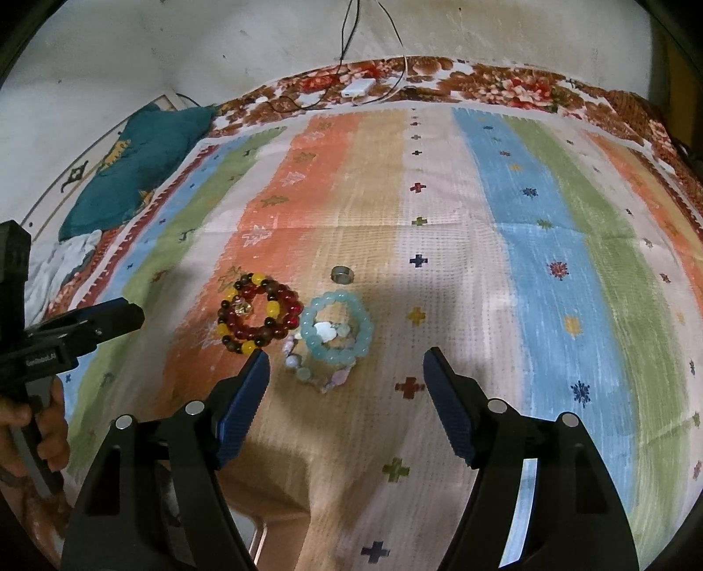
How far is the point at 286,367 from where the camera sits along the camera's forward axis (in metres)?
0.201

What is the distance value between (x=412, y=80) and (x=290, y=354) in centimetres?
77.9

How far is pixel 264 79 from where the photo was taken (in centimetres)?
77.3

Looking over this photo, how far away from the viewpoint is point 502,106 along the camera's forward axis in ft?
1.521

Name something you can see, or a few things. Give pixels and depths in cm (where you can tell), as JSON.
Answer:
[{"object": "white charger", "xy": [358, 89], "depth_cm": 61.7}, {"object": "light blue bracelet", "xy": [317, 341]}, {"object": "teal pillow", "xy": [141, 167], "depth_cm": 51.3}, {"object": "small metal ring", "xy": [342, 275]}, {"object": "floral bedsheet", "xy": [505, 84], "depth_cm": 49.9}, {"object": "pale mixed-bead bracelet", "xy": [303, 374]}]

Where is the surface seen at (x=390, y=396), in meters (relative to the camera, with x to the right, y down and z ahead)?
(0.027, 0.074, 0.171)

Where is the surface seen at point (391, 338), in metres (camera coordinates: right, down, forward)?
(0.031, 0.038, 0.200)

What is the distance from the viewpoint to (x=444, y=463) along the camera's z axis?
13.4 centimetres

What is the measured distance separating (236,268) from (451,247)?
0.742 feet

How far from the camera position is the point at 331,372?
0.191 meters

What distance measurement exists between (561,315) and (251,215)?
374 mm

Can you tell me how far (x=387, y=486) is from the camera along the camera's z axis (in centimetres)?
13.2

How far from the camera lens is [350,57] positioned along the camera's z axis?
0.674 m

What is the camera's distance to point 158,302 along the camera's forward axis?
27.6cm

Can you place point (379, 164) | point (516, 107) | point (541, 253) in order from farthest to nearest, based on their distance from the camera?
1. point (516, 107)
2. point (379, 164)
3. point (541, 253)

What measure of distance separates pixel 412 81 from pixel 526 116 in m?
0.337

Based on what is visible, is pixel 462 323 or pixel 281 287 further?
pixel 281 287

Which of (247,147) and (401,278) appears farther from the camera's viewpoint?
(247,147)
